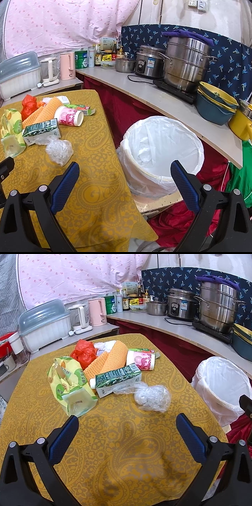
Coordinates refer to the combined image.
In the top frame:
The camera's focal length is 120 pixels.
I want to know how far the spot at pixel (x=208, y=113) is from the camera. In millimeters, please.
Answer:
448
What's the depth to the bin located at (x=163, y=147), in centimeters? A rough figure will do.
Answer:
48
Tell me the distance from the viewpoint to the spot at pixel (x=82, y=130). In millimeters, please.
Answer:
370
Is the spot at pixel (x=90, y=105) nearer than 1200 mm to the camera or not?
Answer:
yep
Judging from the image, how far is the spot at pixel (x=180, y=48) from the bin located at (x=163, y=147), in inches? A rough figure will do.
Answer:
20
